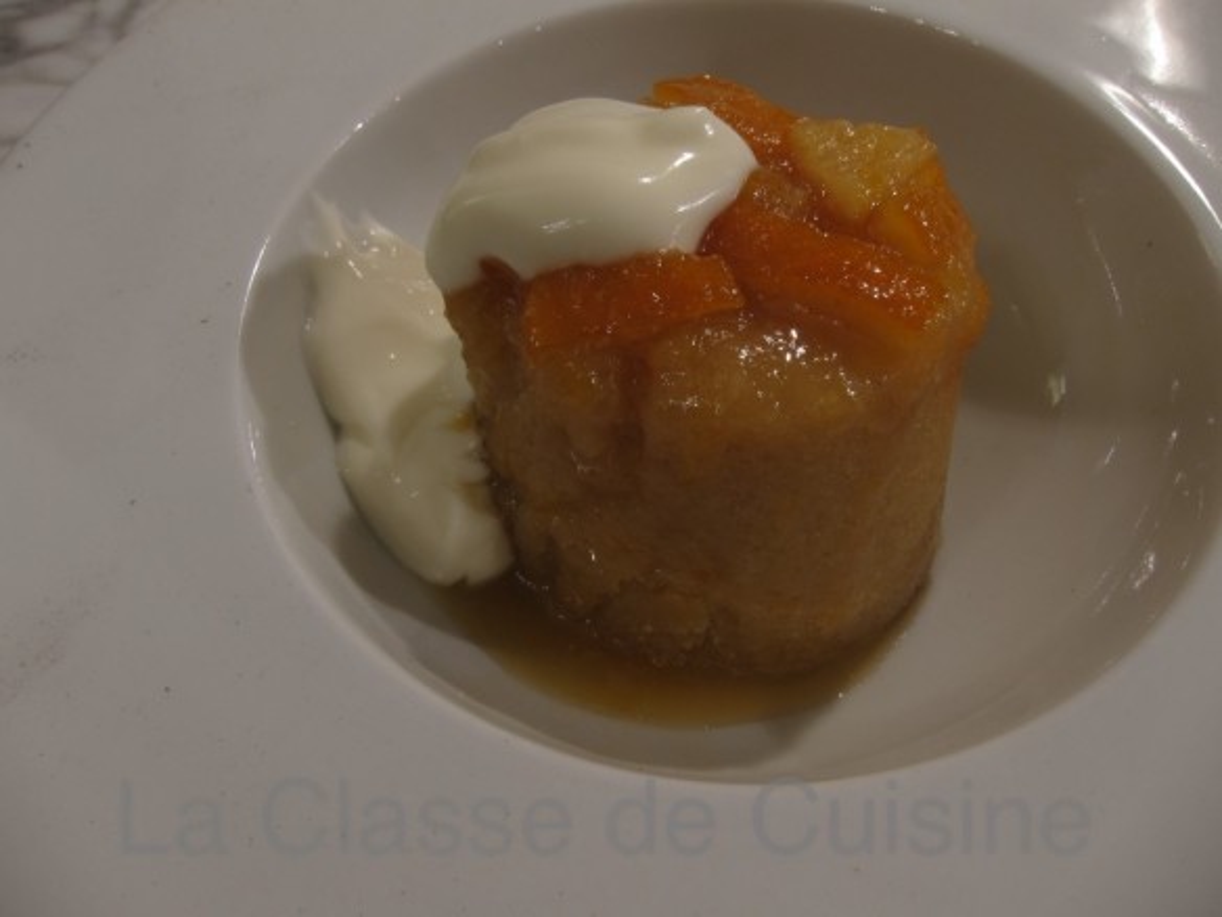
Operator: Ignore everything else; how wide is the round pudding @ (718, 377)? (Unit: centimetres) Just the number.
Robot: 6.2
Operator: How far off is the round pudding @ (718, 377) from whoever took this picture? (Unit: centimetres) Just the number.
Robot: 23.9
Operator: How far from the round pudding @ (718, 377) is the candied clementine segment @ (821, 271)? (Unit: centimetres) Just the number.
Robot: 1.8
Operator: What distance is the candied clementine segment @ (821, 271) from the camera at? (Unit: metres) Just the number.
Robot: 0.241
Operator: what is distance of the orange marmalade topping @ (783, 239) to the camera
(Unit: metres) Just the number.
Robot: 0.244
